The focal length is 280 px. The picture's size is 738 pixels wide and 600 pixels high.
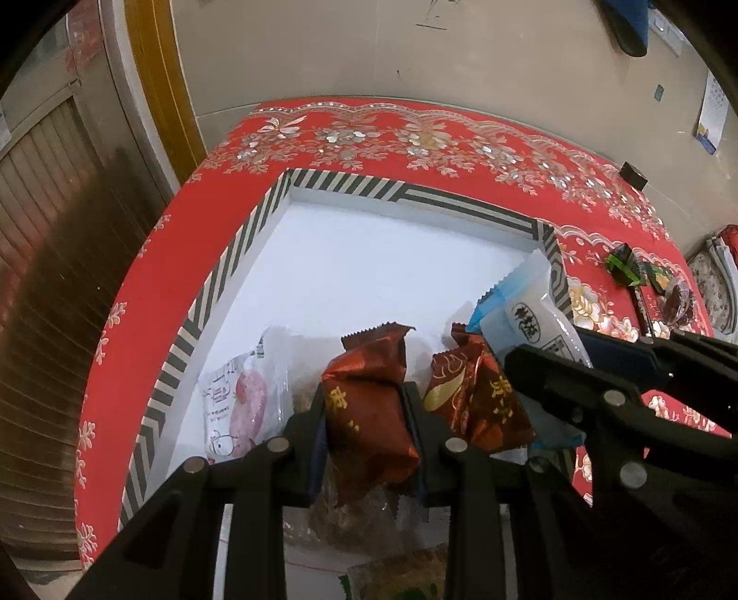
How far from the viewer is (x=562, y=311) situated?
155 mm

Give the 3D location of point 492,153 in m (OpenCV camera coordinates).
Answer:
(0.171, -0.221, 0.306)

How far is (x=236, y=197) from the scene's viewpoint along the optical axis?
0.792 feet

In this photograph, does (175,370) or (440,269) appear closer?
(175,370)

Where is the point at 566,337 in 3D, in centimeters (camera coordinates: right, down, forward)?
(7.3, 0.7, 8.4)

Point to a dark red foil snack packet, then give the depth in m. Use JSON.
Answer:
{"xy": [369, 415], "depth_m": 0.089}

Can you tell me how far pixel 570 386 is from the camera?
70mm

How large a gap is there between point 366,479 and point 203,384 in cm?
12.1

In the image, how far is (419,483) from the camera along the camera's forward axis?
70mm

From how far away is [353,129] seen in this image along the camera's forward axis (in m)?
0.314

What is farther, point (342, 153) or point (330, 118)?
point (330, 118)

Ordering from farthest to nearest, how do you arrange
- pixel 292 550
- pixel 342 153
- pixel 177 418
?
pixel 342 153 > pixel 177 418 > pixel 292 550

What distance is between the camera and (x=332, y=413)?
0.303 ft

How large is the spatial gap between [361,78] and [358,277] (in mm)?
437

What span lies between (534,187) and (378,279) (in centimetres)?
25.2

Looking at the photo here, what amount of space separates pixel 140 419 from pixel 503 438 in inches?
8.78

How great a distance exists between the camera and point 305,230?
0.705 ft

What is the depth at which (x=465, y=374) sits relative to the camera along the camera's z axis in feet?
0.450
